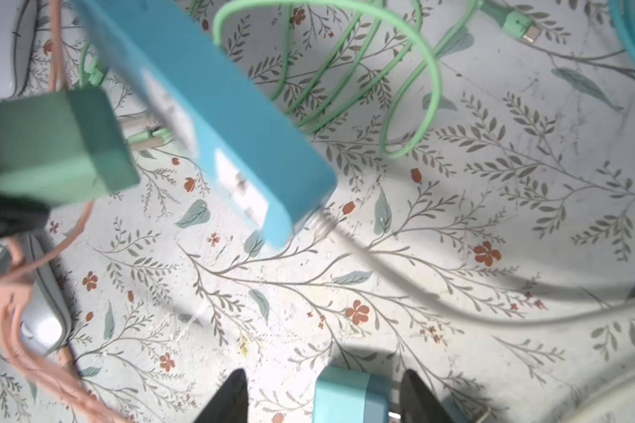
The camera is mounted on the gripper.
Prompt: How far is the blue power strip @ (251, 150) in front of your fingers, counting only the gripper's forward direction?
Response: 5.0cm.

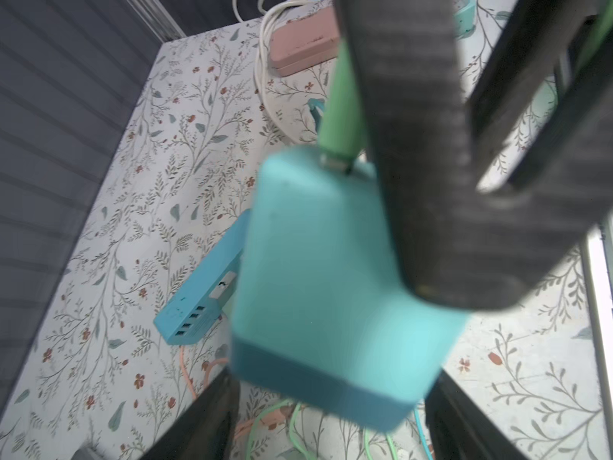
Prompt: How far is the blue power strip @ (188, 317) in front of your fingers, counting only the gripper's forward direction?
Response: 14.3cm.

